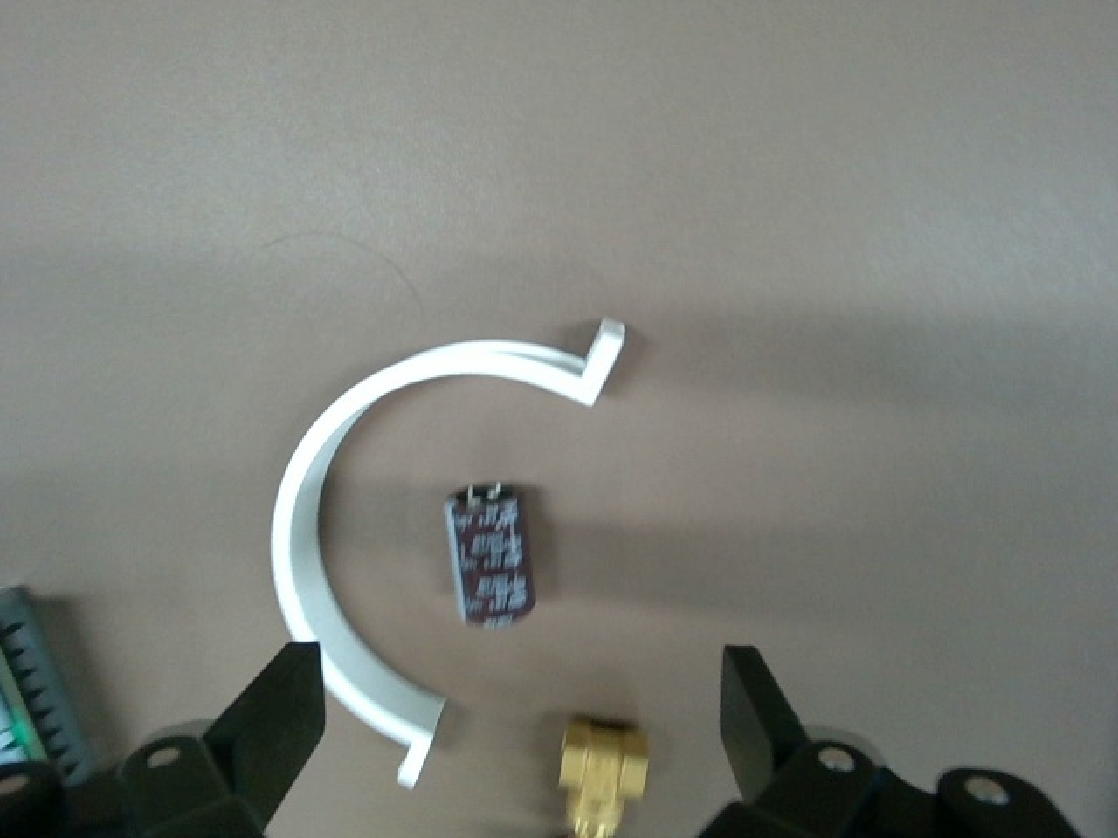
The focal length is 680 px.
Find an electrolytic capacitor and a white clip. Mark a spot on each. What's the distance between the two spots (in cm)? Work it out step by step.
Electrolytic capacitor: at (489, 556), depth ≈ 24.3 cm
White clip: at (301, 550), depth ≈ 26.1 cm
Offset in the image plane ≈ 7.5 cm
Depth offset = 26.1 − 24.3 = 1.8 cm
Total distance = √(offset in the image plane² + depth offset²) = √(7.5² + 1.8²) = 7.7 cm
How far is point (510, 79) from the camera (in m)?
0.23
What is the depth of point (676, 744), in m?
0.29
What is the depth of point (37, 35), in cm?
23.9
